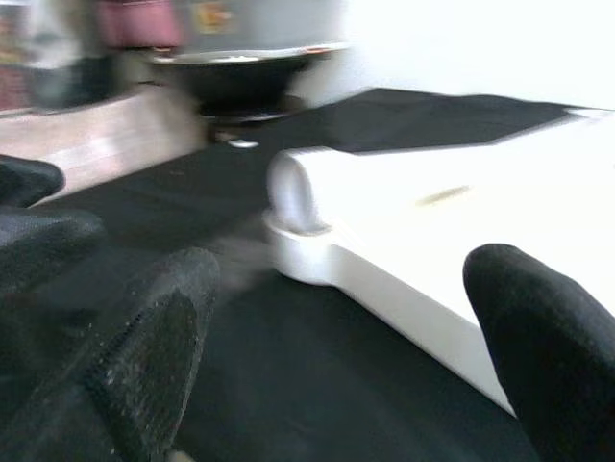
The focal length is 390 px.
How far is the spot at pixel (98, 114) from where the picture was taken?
853 mm
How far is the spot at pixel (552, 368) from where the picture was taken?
69 mm
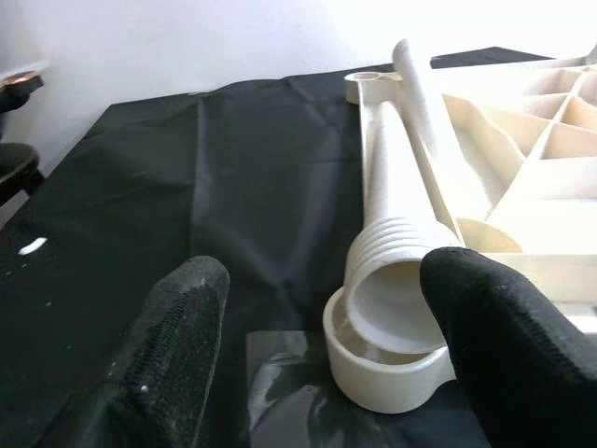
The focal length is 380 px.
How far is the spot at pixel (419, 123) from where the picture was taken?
350 mm
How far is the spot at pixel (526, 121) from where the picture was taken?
330 mm
